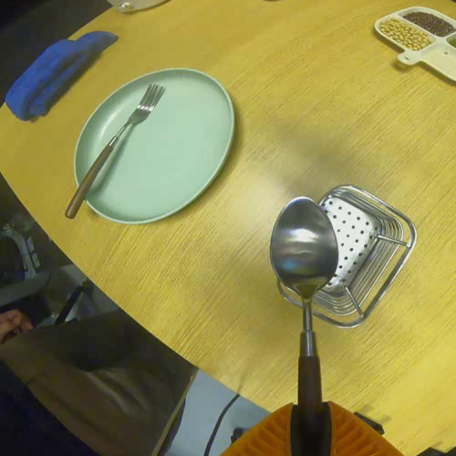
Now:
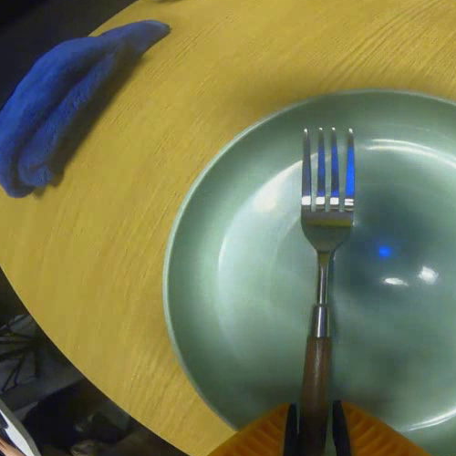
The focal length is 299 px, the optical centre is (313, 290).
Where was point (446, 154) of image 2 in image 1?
[185, 93]
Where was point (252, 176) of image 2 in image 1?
[117, 110]
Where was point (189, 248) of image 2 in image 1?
[90, 136]
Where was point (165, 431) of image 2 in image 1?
[59, 238]
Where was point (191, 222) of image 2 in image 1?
[93, 127]
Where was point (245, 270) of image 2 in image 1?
[107, 144]
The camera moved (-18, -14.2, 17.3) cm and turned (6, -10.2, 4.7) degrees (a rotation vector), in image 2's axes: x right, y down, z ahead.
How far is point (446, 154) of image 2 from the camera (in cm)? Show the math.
Same point in image 1: (185, 93)
Lens distortion: too large to triangulate
Depth by eye ≈ 12.0 cm
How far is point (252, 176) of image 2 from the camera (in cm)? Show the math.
Same point in image 1: (117, 110)
Lens distortion: too large to triangulate
Depth by eye ≈ 12.8 cm
